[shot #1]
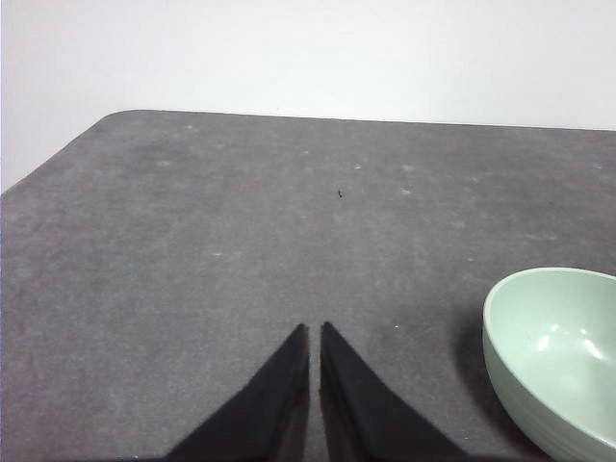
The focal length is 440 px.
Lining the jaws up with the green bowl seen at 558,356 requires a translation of 15.7 centimetres right and 10.5 centimetres down.
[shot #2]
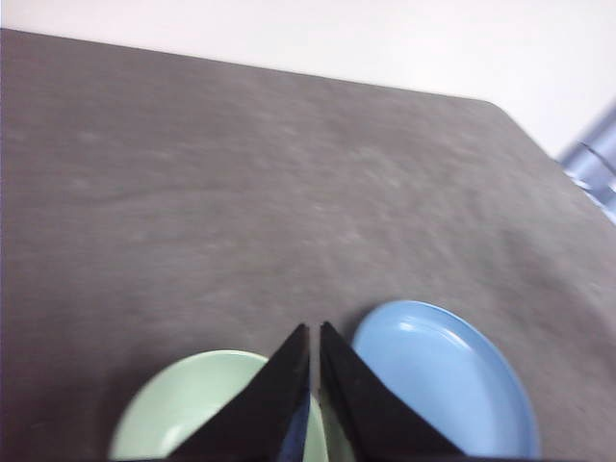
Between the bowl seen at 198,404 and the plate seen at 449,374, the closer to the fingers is the bowl.
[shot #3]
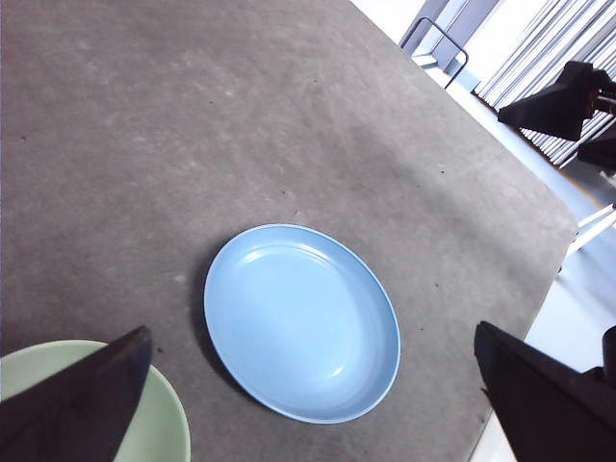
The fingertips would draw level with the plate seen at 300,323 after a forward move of 25.9 centimetres.
